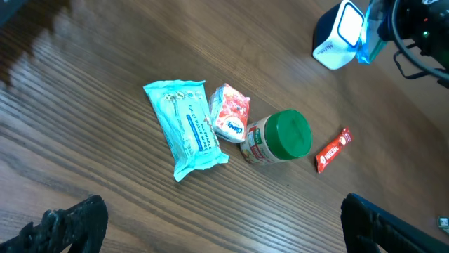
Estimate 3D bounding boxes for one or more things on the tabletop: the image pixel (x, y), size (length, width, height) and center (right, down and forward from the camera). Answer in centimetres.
1. light blue wipes packet: [181, 107], [12.2, 7.3, 4.1], [-4.7, -0.2, 29.1] cm
2. green lid jar: [285, 135], [6.9, 6.2, 8.5], [6.6, 2.0, 32.9] cm

